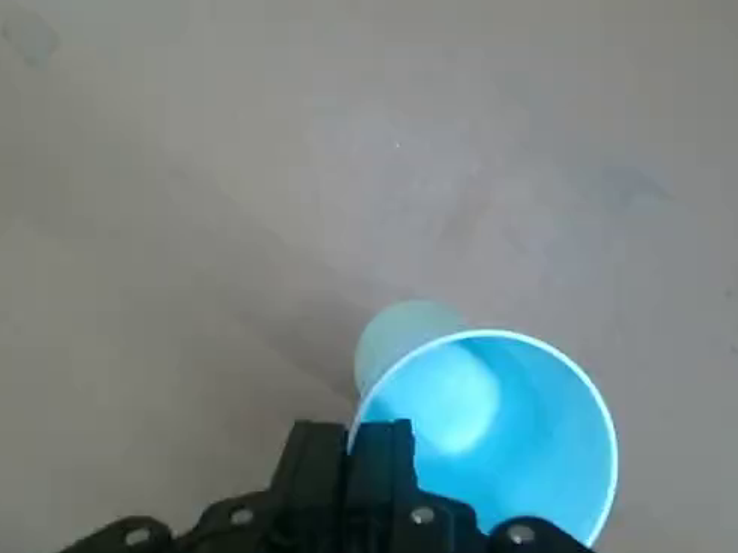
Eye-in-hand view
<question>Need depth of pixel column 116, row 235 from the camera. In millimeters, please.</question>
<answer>346mm</answer>
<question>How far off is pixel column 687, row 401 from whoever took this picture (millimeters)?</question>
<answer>337mm</answer>
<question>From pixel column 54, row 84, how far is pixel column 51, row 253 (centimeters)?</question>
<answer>10.0cm</answer>
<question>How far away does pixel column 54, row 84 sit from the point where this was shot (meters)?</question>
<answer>0.346m</answer>
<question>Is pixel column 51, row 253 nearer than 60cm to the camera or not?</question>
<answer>Yes</answer>
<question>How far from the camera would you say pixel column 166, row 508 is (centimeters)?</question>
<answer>34.6cm</answer>
